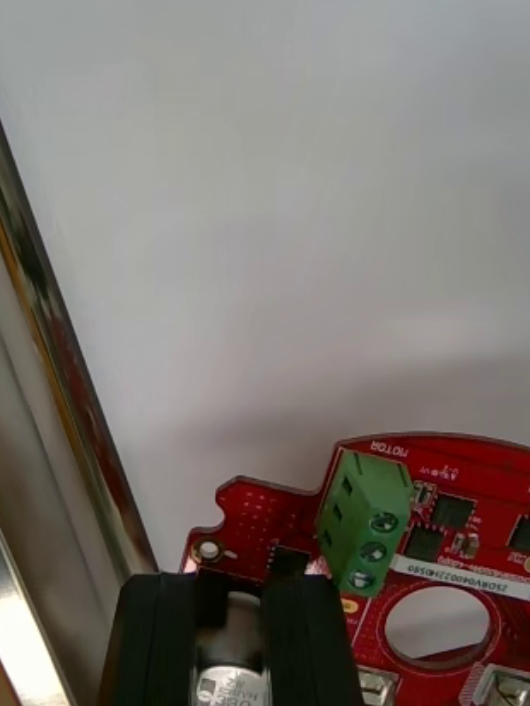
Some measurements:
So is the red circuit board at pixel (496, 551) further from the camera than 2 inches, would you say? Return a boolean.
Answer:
true
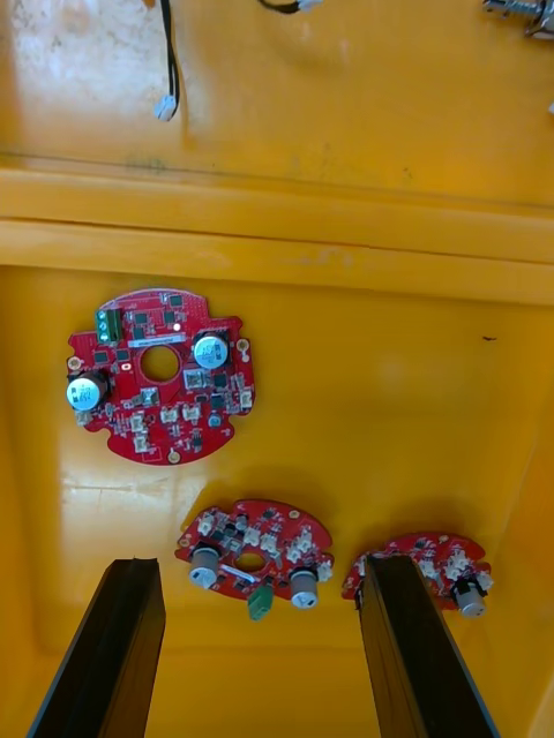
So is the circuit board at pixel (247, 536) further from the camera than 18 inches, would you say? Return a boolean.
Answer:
false
